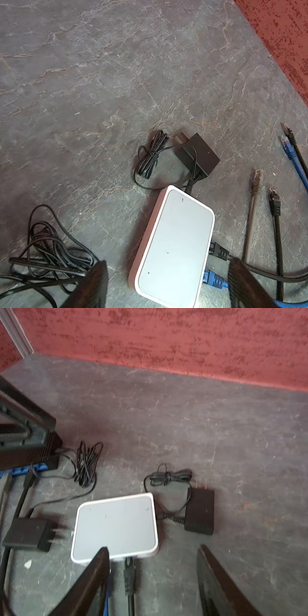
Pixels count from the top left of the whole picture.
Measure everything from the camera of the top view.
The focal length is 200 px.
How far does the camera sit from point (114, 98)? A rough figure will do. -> 11 inches.
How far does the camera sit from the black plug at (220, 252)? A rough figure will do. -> 10 inches.
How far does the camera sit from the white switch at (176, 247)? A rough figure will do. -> 8 inches.
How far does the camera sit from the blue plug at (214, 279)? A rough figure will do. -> 9 inches.
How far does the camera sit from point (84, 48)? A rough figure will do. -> 11 inches.
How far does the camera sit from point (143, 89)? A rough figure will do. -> 12 inches.
